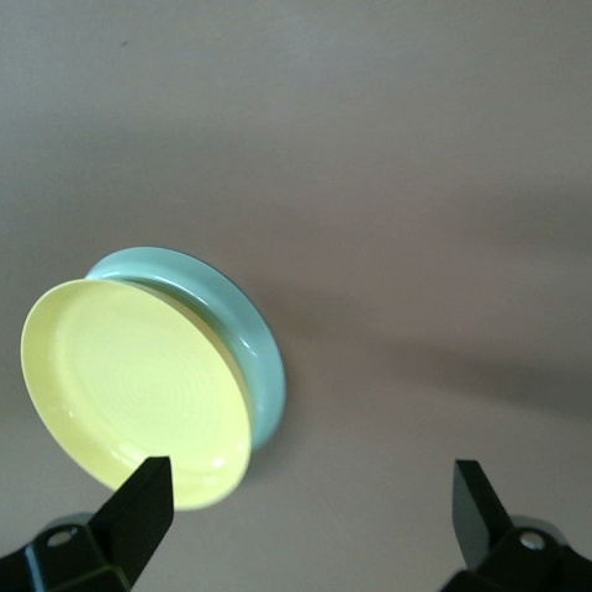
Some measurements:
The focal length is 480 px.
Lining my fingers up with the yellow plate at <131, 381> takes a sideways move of 14.7 centimeters left.
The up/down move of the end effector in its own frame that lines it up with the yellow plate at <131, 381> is 2.3 centimeters down.
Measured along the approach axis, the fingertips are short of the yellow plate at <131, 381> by 18.4 centimeters.
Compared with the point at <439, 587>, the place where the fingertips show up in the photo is higher.
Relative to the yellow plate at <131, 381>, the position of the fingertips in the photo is lower.
